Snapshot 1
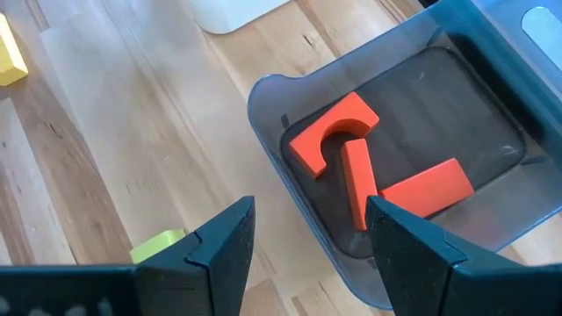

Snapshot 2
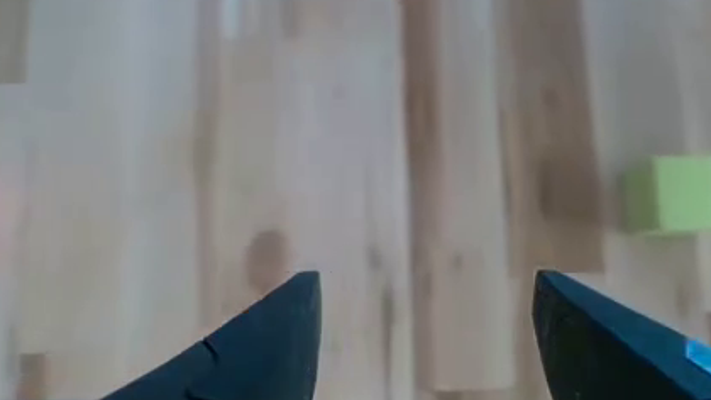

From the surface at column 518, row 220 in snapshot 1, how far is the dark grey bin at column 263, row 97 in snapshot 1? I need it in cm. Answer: about 21.4 centimetres
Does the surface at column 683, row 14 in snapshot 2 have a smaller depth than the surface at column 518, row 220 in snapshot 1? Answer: no
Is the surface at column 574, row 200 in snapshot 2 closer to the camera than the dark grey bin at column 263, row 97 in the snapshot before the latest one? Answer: no
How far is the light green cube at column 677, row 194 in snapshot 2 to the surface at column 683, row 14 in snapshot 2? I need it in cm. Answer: about 10.3 centimetres
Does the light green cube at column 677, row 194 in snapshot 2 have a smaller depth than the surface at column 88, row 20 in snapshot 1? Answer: yes
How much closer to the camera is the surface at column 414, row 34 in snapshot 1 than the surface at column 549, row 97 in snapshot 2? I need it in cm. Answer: 3.4 centimetres
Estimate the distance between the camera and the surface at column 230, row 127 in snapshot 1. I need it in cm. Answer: about 24.4 centimetres
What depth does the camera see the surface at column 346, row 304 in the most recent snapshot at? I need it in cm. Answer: about 24.9 centimetres
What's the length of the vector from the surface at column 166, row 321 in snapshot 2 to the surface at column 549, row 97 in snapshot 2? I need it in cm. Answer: about 20.5 centimetres
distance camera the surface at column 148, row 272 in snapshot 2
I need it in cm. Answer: about 25.4 centimetres
